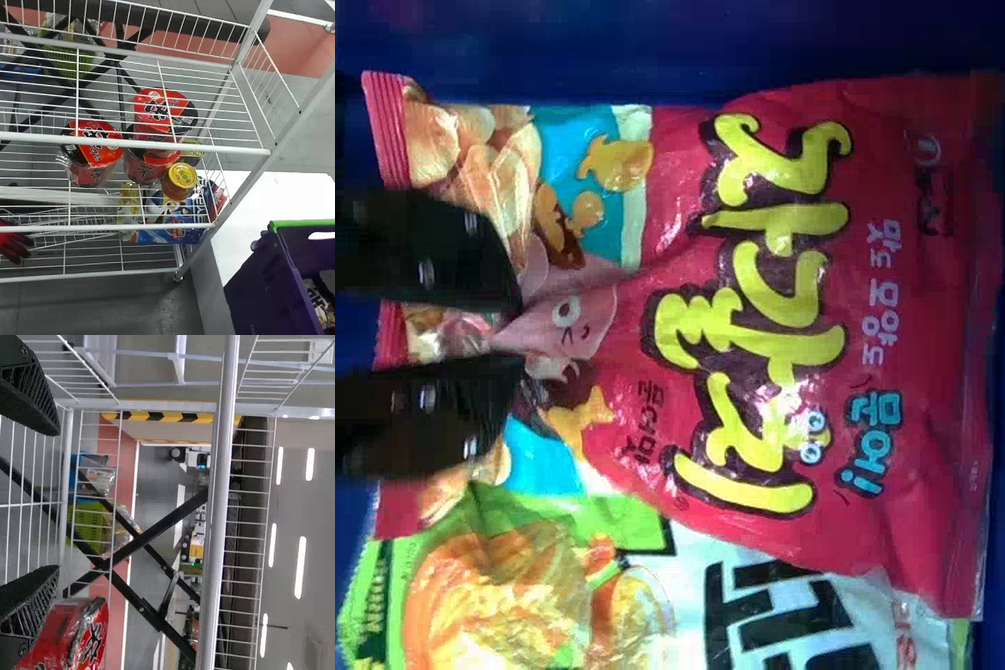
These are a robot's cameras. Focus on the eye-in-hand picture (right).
Input: Quick one: the red snack bag at (898, 362) or the green-and-white packet at (535, 592), which is farther out from the camera?
Output: the green-and-white packet
Input: How far does the spot at (769, 336) lie from the point of view of this shot?
Output: 169 mm
Input: How far off is the spot at (649, 221) from the red snack bag at (898, 362)?
Output: 94 mm
Input: the depth at the spot at (607, 161)?
Output: 196 mm
Input: What distance separates the spot at (434, 209) from the camera?
Output: 163 mm
Input: How far is the spot at (769, 336) located from the green-and-white packet at (535, 592)?
Output: 122 mm
